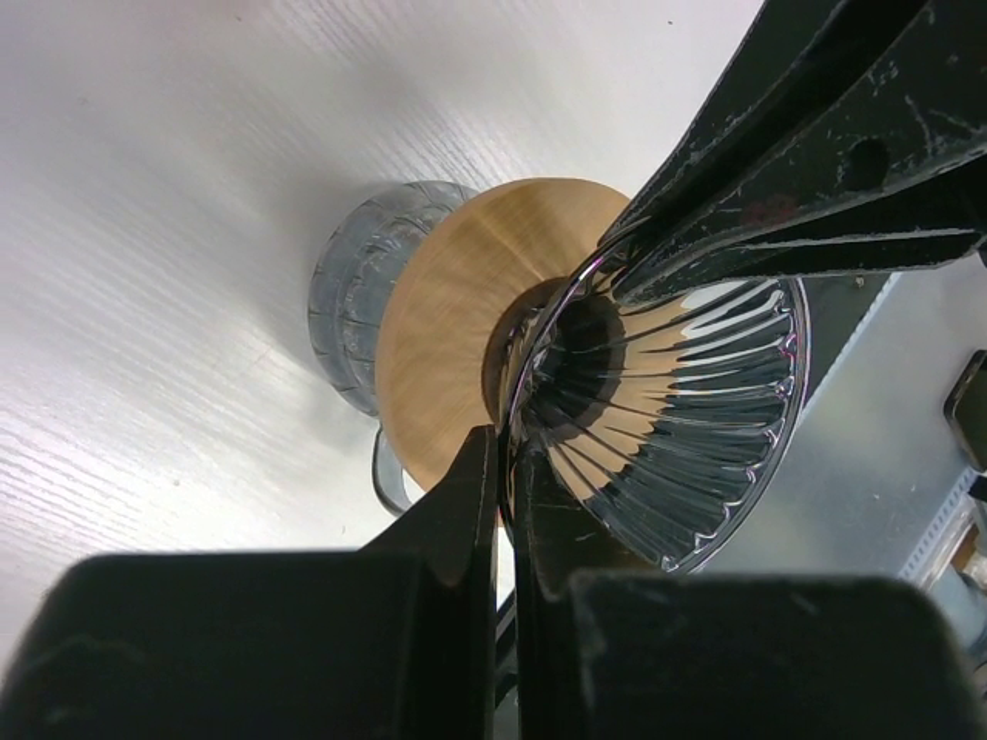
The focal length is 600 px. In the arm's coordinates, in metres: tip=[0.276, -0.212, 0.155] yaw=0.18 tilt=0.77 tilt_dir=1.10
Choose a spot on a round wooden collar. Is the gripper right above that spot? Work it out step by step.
Round wooden collar: pixel (522, 235)
Where the gripper would land: (441, 403)
Offset right in the picture ~ 0.028 m
Offset up in the picture ~ 0.049 m
Picture right, in the arm's axes = (cos(yaw), sin(yaw)) = (cos(0.18), sin(0.18)) = (0.984, 0.179)
Picture up, in the arm's axes = (-sin(yaw), cos(yaw)) = (-0.179, 0.984)
Move = offset right * picture right + offset up * picture up = 0.028 * (0.984, 0.179) + 0.049 * (-0.179, 0.984) = (0.019, 0.053) m
Goal = tip + move = (0.276, -0.212) + (0.019, 0.053) = (0.295, -0.159) m
Length of the move = sqrt(0.019**2 + 0.053**2) = 0.056 m
Lined up (within 0.02 m)? 0.056 >= 0.02, so no
